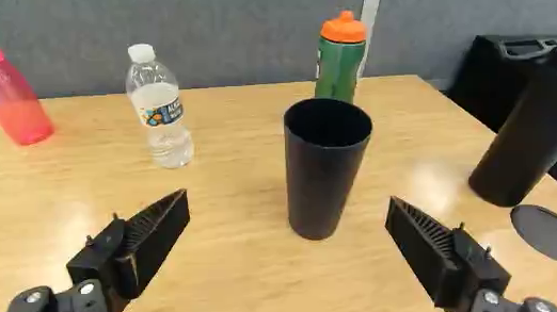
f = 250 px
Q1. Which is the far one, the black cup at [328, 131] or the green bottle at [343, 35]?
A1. the green bottle

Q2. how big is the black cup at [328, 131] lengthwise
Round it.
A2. 17 centimetres

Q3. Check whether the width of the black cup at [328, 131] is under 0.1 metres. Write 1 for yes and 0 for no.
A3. 1

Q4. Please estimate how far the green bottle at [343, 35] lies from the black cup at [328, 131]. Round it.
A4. 16 centimetres

